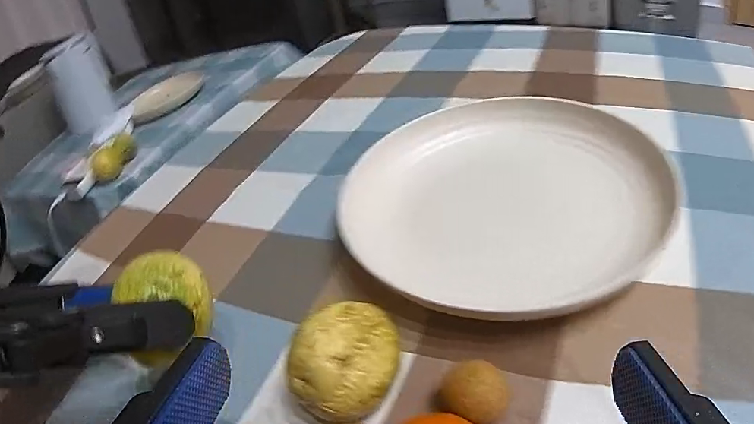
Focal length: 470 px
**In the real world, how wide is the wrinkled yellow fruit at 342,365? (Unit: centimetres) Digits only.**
4.6

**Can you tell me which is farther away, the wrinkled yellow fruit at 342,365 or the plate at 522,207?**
plate

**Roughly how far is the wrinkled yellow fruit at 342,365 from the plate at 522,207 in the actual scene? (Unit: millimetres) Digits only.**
155

